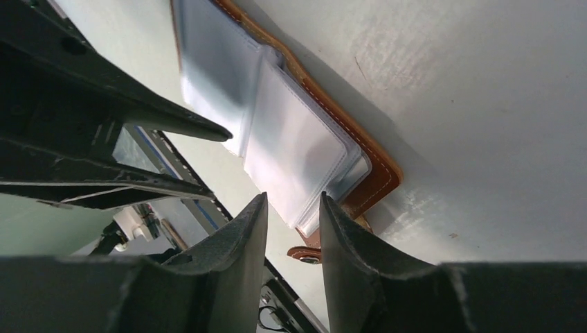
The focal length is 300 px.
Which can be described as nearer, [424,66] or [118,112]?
[424,66]

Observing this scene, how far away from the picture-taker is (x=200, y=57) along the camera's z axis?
0.17m

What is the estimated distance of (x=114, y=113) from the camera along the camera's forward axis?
162 mm

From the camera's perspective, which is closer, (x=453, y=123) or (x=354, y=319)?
(x=354, y=319)

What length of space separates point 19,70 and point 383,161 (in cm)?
16.6

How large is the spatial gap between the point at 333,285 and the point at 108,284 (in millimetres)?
76

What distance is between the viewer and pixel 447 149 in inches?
4.03

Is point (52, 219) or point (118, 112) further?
point (52, 219)

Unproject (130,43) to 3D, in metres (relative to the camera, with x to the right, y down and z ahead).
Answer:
(-0.153, -0.114, 0.273)

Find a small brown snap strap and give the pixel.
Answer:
(304, 253)

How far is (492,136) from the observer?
0.293ft

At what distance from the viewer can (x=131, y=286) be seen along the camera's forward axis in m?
0.03

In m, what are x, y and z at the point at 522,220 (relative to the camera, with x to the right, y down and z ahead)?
(0.074, 0.017, 0.096)

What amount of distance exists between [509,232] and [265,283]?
0.28m

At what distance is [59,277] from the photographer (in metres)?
0.03

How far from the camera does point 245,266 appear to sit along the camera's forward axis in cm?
8.0

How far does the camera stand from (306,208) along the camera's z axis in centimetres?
16.5

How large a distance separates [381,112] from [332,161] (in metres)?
0.03
